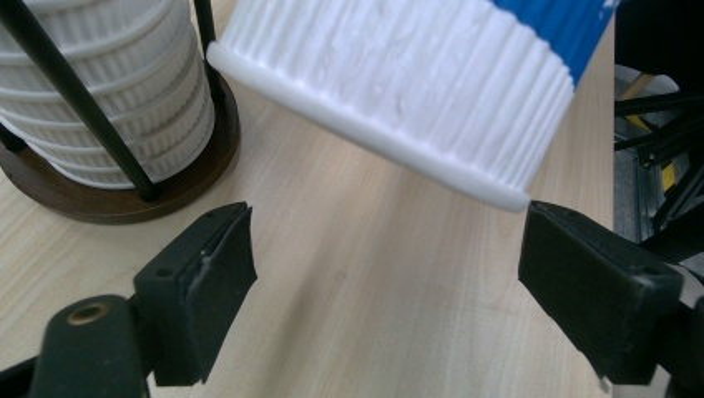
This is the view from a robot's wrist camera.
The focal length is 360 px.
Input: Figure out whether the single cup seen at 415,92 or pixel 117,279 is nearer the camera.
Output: the single cup seen at 415,92
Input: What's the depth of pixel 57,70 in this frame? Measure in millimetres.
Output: 94mm
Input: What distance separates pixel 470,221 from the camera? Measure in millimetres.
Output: 208mm
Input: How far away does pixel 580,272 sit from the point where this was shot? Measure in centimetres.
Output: 6.8cm
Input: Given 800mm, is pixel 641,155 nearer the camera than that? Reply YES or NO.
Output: NO
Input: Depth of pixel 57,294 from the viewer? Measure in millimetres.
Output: 151mm
